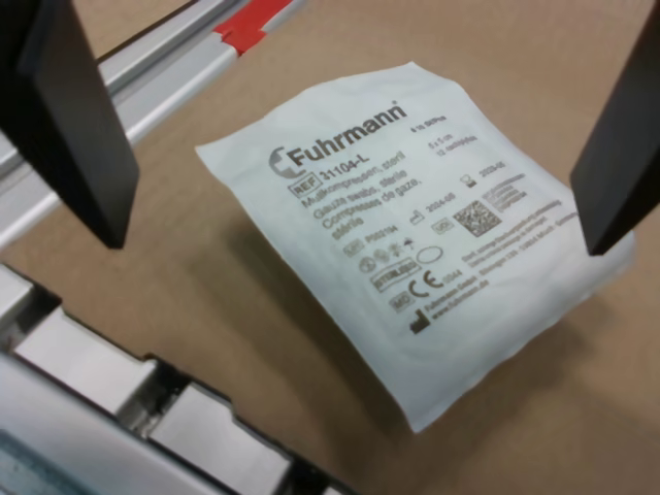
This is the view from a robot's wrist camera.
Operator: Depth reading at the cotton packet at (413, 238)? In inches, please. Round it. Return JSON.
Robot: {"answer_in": 6}
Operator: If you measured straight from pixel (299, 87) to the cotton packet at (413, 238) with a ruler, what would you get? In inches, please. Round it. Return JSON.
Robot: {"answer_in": 4}
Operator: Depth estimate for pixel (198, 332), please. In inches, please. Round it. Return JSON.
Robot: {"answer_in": 6}
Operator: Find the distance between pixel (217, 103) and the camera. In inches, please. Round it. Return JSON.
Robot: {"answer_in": 8}
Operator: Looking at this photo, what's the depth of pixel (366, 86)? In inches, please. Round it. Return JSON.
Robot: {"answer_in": 7}
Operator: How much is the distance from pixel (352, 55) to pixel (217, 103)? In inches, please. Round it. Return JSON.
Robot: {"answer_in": 2}
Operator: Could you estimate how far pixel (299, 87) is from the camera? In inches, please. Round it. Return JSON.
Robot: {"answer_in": 9}
